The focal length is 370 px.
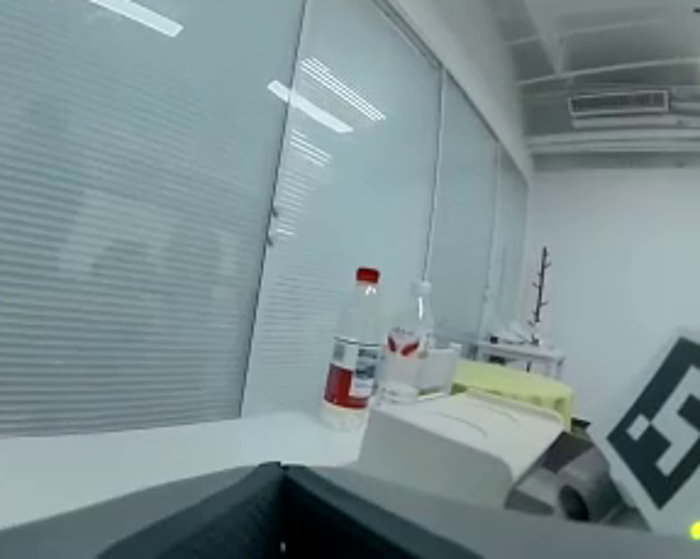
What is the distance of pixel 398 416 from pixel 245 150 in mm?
965

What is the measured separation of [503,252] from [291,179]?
2.454 metres

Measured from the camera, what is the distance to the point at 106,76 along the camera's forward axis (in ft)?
2.339

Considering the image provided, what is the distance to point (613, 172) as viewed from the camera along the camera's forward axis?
3.438m

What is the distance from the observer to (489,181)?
2759 mm

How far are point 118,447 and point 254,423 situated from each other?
190mm

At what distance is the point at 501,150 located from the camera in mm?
2977

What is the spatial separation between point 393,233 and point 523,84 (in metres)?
2.719

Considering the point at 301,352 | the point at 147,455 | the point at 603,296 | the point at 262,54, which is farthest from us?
the point at 603,296

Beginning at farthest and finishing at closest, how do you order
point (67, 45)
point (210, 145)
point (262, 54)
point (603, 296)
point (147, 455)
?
1. point (603, 296)
2. point (262, 54)
3. point (210, 145)
4. point (67, 45)
5. point (147, 455)

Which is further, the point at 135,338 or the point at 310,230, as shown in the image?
the point at 310,230

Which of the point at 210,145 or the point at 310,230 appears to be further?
the point at 310,230

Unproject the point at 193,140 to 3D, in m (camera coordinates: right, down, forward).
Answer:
(-0.425, -0.396, 0.928)

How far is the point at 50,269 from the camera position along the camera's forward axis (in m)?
0.666

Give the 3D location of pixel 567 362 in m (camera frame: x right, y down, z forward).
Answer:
(2.131, 0.787, 3.408)

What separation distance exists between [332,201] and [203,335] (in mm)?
707

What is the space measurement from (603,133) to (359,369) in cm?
386.5

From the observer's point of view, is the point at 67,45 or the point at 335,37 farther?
the point at 335,37

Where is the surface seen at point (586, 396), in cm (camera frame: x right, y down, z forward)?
(229.2, 109.1, 325.9)

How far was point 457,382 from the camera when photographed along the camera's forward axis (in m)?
1.321

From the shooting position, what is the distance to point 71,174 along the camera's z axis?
0.685m

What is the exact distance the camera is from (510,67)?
3177mm

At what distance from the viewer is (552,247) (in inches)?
143.72
